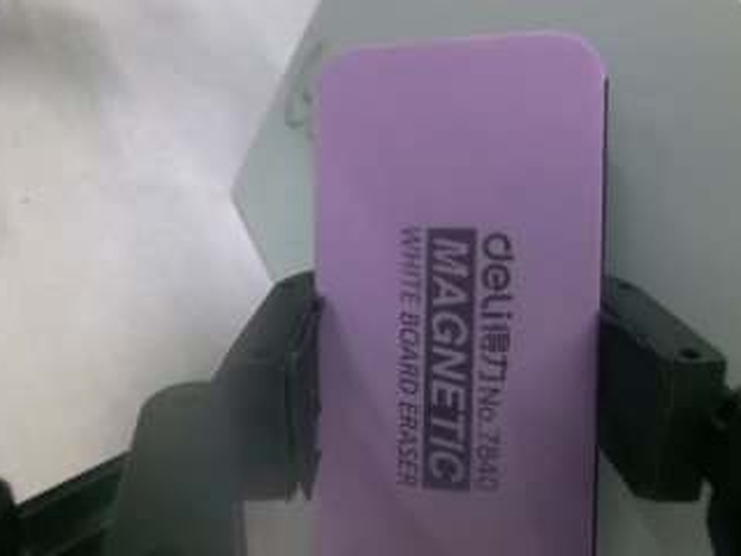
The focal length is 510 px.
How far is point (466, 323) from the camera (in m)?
0.077
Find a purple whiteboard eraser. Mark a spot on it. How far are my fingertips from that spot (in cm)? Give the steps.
Where the fingertips would meet: pixel (444, 307), depth ≈ 11.2 cm
Purple whiteboard eraser: pixel (461, 121), depth ≈ 7.8 cm
Forward = object depth - fingertip depth = 7.8 - 11.2 = -3.4 cm
Right of the fingertips ≈ 0.0 cm
Down from the fingertips ≈ -3.1 cm
Distance = √(forward² + right² + down²) = √((-3.4)² + 0.0² + (-3.1)²) = 4.6 cm
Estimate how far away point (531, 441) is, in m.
0.076
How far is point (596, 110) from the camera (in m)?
0.075
